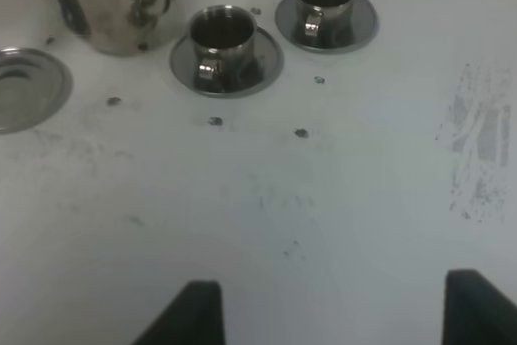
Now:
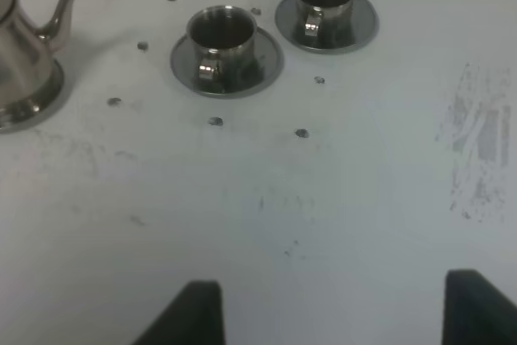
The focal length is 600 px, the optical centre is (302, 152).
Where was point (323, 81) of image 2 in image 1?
[323, 81]
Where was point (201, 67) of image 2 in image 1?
[201, 67]
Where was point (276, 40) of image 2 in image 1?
[276, 40]
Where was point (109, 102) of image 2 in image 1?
[108, 102]
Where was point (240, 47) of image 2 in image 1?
[240, 47]
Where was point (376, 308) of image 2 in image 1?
[375, 308]
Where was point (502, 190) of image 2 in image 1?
[502, 190]
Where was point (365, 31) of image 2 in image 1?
[365, 31]
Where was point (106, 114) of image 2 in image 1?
[105, 114]
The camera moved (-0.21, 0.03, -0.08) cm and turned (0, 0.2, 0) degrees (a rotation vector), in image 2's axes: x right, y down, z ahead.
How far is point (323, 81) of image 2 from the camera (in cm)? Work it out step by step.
Match in image 1: (323, 81)
Lens distortion: small
With the camera's turn undone = (323, 81) rotated by (0, -0.2, 0) degrees = (321, 81)
Shift in x = 321 - 323 = -2 px, too small to triangulate
Depth by eye ≈ 51.4 cm
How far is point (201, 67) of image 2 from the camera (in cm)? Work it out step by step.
Match in image 1: (201, 67)
Lens distortion: small
With the camera's turn undone = (201, 67) rotated by (0, -0.2, 0) degrees = (199, 67)
Shift in x = 199 - 201 = -2 px, too small to triangulate
Depth by eye ≈ 49.3 cm
